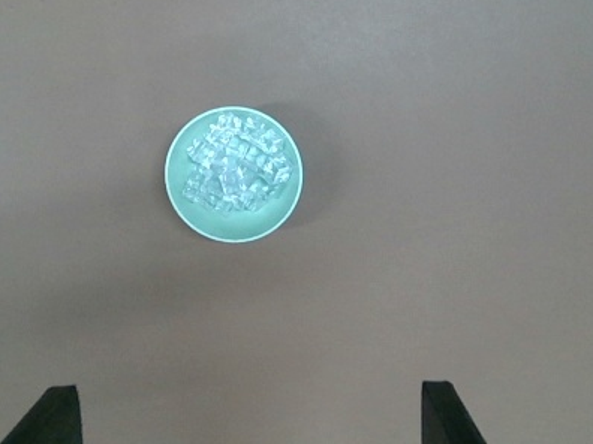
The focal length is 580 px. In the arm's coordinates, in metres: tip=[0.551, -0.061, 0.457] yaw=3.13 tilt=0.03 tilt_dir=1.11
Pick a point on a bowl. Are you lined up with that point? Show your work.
Bowl: pixel (241, 226)
Where the gripper would land: (281, 179)
Offset right in the picture ≈ -0.041 m
Offset up in the picture ≈ -0.046 m
Picture right, in the arm's axes = (cos(yaw), sin(yaw)) = (cos(3.13), sin(3.13)) = (-1.000, 0.012)
Picture up, in the arm's axes = (-sin(yaw), cos(yaw)) = (-0.012, -1.000)
Move = offset right * picture right + offset up * picture up = -0.041 * (-1.000, 0.012) + (-0.046) * (-0.012, -1.000) = (0.042, 0.046) m
New position = tip + move = (0.551, -0.061) + (0.042, 0.046) = (0.593, -0.015) m
Distance to move = sqrt(0.042^2 + 0.046^2) = 0.062 m
Lined up (within 0.02 m)? 0.062 >= 0.02, so no
